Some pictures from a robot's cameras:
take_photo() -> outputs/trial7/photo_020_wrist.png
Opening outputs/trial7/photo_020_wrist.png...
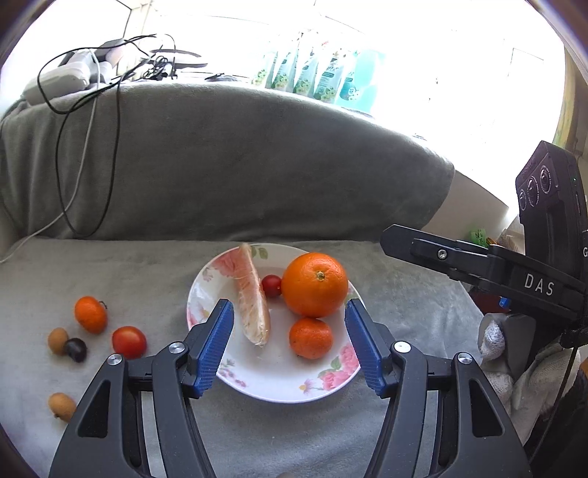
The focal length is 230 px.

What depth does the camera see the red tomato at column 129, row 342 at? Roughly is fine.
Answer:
The depth is 0.14 metres.
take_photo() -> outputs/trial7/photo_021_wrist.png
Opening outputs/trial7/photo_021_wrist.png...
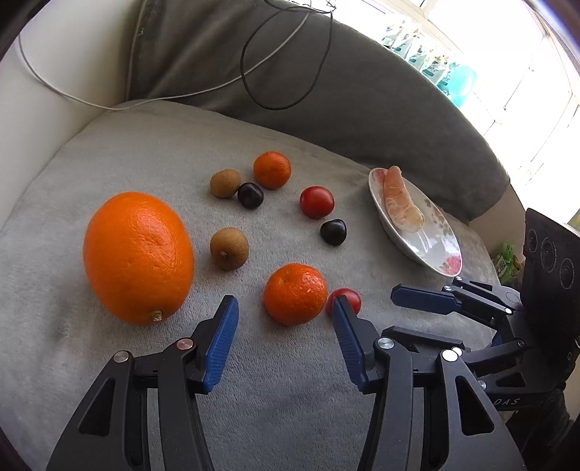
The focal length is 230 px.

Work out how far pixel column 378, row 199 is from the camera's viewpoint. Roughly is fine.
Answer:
It's roughly 0.26 metres from the lens.
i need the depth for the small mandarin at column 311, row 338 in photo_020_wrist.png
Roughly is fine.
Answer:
It's 0.18 metres away.
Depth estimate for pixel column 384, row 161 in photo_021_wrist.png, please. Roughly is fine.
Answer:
It's 0.37 metres away.
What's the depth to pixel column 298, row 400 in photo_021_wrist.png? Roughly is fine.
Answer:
Somewhere near 0.11 metres.
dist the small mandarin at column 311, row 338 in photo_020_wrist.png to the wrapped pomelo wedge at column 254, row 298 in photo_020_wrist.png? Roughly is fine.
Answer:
Around 0.06 metres.
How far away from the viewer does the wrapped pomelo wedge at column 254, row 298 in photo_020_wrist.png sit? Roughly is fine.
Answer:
I'd estimate 0.20 metres.
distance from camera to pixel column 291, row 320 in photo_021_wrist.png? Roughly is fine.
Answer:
About 0.13 metres.
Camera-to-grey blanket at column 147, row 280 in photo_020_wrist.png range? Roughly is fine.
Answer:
Somewhere near 0.21 metres.
